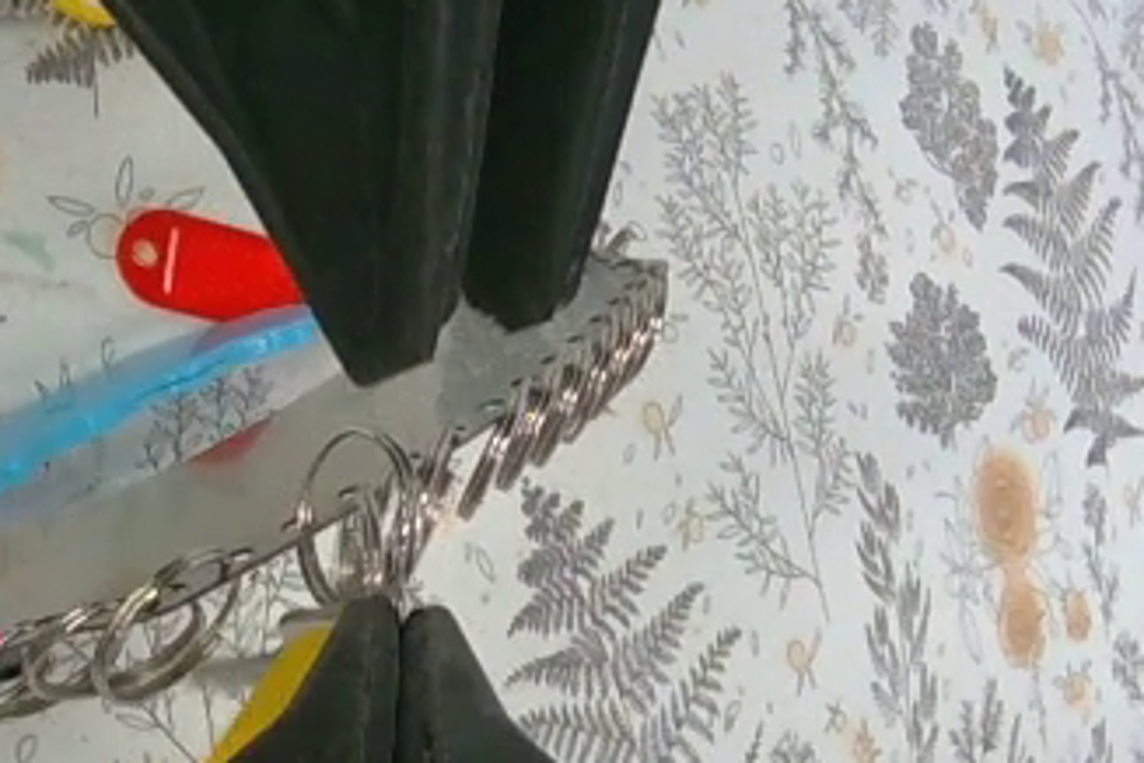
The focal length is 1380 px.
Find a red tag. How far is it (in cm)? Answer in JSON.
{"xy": [194, 257], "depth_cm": 30.3}
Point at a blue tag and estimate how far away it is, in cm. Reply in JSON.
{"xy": [19, 446], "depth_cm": 27.1}
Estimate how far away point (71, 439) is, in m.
0.278
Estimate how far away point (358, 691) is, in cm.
11.2
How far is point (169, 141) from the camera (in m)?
0.303
